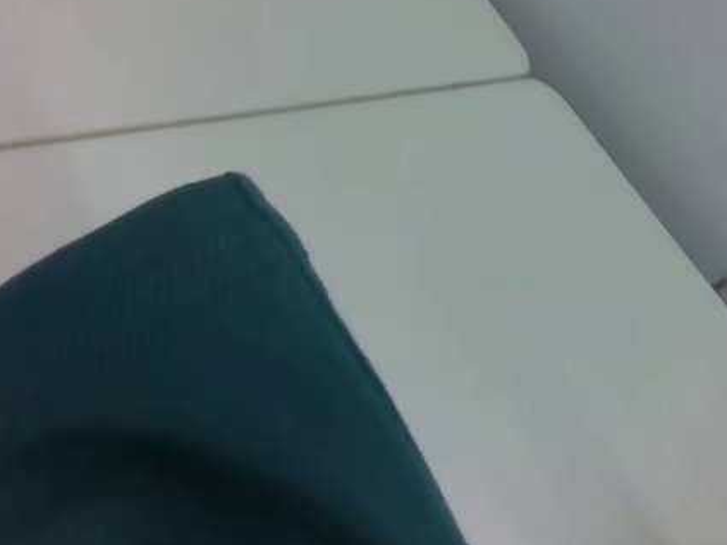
<question>what depth is the spot at pixel (x=602, y=153) at
Give it in cm. A rough figure will do.</question>
<answer>75 centimetres</answer>
<question>what depth is the spot at pixel (x=619, y=195) at
Give it in cm. A rough figure will do.</question>
<answer>73 centimetres</answer>
<question>what depth is the spot at pixel (x=600, y=482) at
Give it in cm. A rough figure will do.</question>
<answer>53 centimetres</answer>
<question>what depth is the spot at pixel (x=626, y=435) at
Give it in cm. A rough figure will do.</question>
<answer>57 centimetres</answer>
<question>what depth is the spot at pixel (x=468, y=487) at
Give it in cm. A rough figure will do.</question>
<answer>47 centimetres</answer>
<question>what depth is the spot at pixel (x=547, y=117) at
Give it in cm. A rough figure will do.</question>
<answer>73 centimetres</answer>
